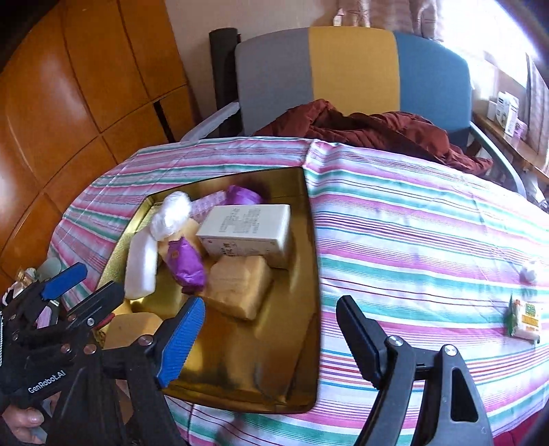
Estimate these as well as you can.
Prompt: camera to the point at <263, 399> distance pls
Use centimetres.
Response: 15.3 cm

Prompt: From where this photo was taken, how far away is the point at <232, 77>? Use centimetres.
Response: 86.1 cm

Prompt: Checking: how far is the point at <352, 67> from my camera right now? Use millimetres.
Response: 590 mm

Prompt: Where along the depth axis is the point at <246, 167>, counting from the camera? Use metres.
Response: 0.401 m

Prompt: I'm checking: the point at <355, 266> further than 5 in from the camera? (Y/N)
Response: Y

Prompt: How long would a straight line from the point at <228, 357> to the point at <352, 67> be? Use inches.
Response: 38.9 in

